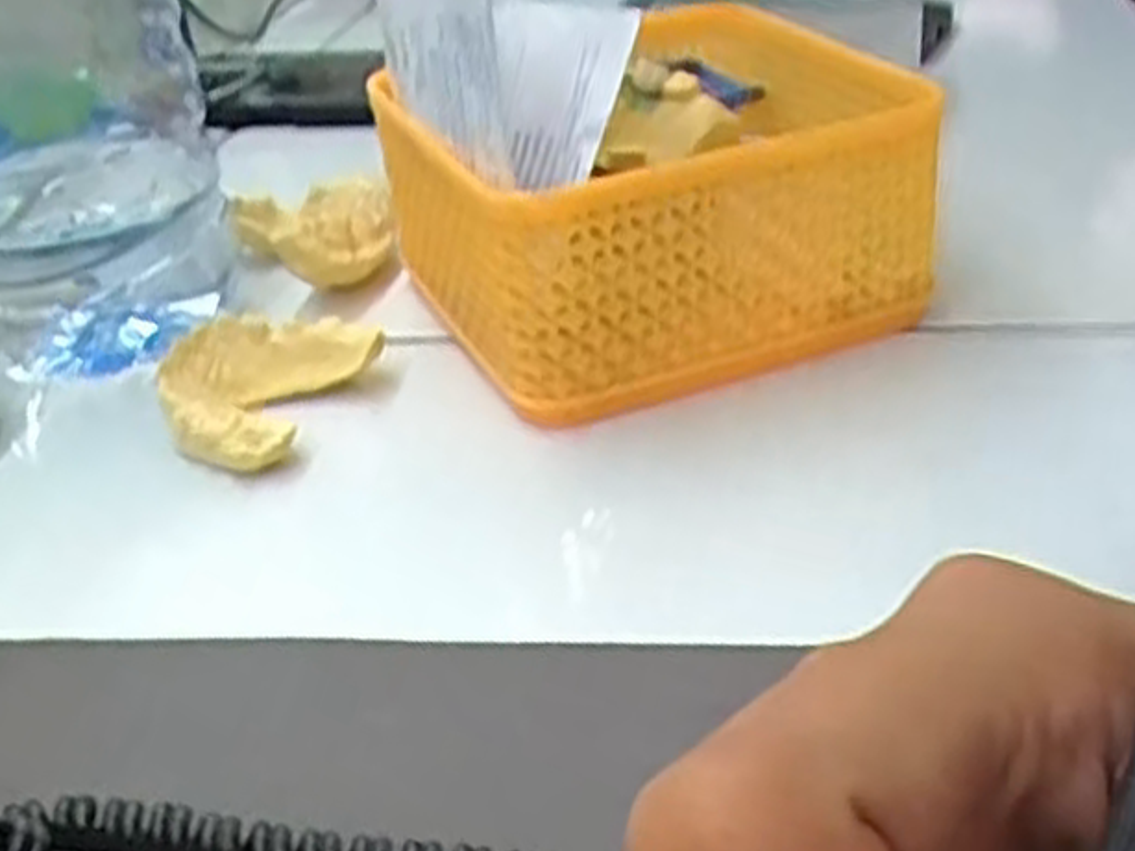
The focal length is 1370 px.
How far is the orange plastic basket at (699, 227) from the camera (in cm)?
40.5
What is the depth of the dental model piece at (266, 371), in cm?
36.4
